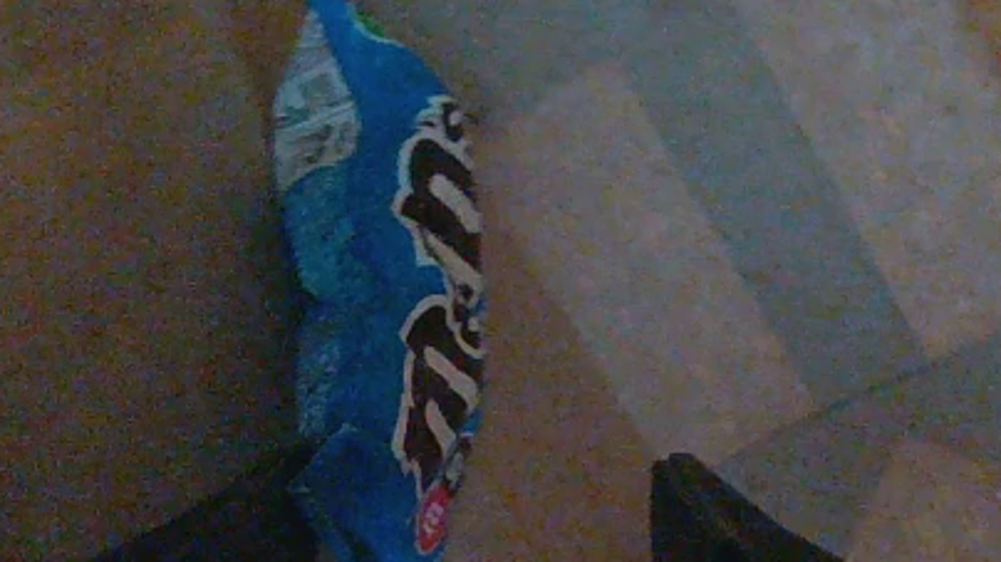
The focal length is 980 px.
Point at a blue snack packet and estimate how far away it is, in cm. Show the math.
Position in the image: (380, 342)
Edges: (303, 308), (484, 295)
Size in pixels = sqrt((484 - 303)^2 + (308 - 295)^2) = 181 px
True size ≈ 3.5 cm
Depth = focal length * true size / size in pixels = 980 * 3.5 / 181 = 19.0 cm
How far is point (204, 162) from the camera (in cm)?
18.4
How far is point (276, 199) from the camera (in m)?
0.195
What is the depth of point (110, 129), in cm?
16.8
